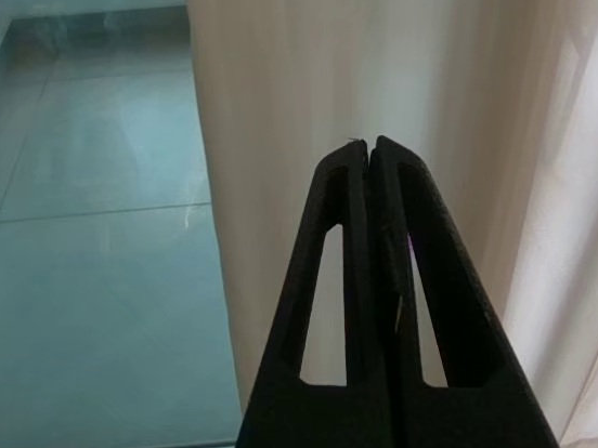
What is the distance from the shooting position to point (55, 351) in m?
0.95

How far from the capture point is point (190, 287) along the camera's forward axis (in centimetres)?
101.8

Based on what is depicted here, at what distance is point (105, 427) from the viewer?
0.89 meters

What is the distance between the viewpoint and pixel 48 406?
2.974ft

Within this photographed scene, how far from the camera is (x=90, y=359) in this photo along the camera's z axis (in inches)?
37.13

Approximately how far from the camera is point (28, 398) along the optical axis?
3.006ft

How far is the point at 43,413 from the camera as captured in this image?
0.90 m

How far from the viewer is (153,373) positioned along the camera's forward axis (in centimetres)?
93.5

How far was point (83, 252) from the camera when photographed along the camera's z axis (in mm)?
1017
